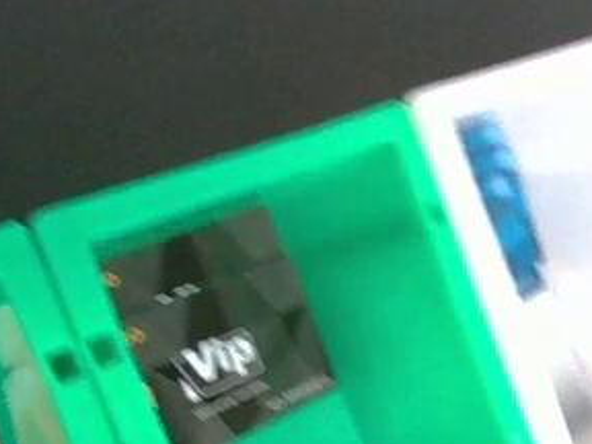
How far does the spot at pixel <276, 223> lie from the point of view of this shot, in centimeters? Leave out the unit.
30.1
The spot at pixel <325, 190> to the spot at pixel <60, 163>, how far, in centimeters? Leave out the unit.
9.0
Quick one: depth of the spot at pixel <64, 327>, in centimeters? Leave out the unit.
18.1
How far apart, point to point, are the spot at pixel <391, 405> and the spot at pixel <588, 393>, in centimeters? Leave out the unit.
12.9
